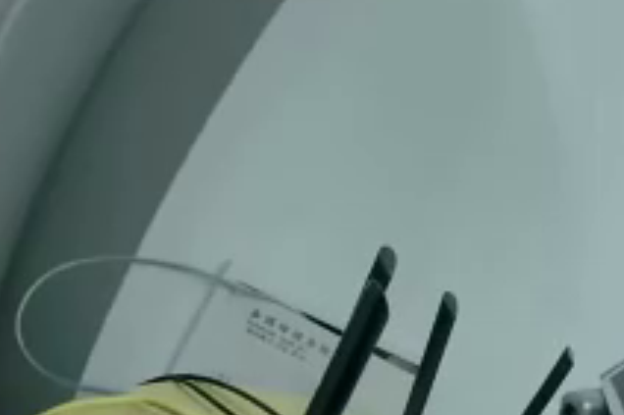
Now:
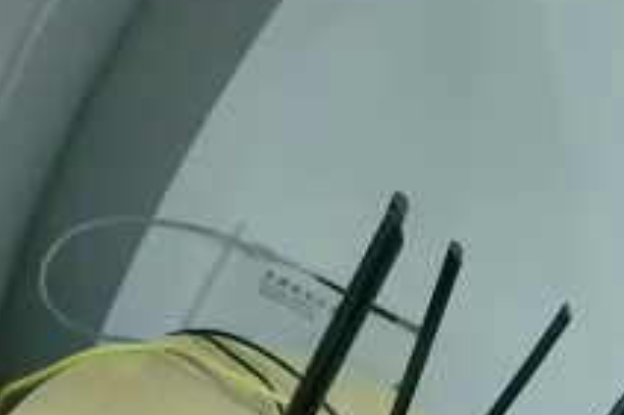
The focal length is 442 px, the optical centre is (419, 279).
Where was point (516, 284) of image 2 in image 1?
[512, 314]
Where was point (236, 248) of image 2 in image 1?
[221, 287]
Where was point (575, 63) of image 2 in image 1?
[567, 87]
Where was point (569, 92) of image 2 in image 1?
[562, 117]
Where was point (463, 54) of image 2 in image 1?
[453, 81]
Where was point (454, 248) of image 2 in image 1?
[448, 299]
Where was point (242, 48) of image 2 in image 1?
[224, 79]
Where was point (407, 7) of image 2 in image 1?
[394, 34]
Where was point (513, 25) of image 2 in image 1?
[503, 49]
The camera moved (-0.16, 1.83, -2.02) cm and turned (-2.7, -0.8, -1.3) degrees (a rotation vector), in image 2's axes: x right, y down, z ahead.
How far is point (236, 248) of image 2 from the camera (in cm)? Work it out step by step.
Same point in image 1: (221, 287)
Lens distortion: too large to triangulate
Depth by eye ≈ 51.1 cm
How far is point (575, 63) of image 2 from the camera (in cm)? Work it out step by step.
Same point in image 1: (567, 87)
Lens distortion: too large to triangulate
Depth by eye ≈ 57.4 cm
